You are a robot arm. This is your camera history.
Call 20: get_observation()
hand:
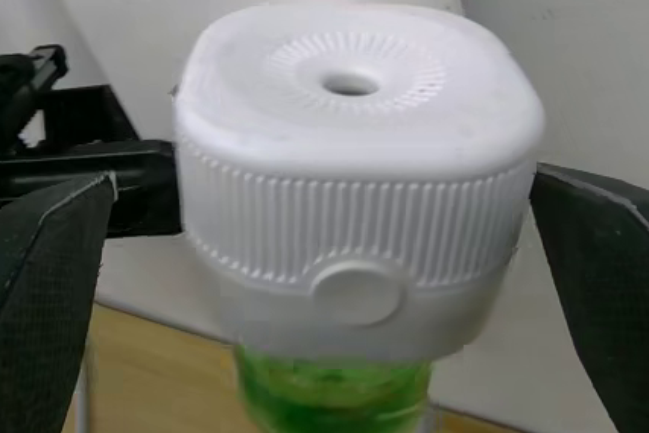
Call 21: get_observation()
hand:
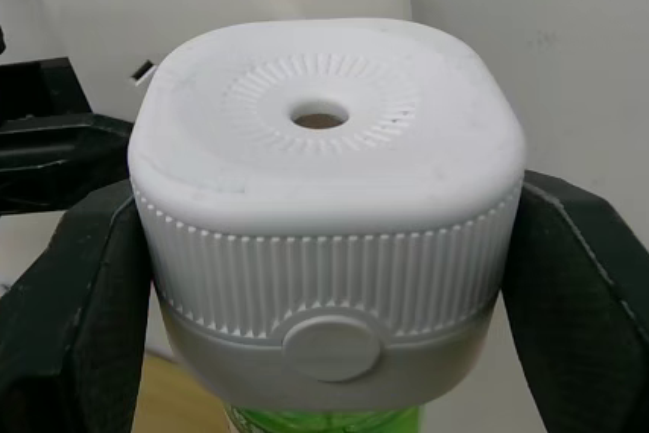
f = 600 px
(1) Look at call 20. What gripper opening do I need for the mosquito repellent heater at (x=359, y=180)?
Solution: 50 mm
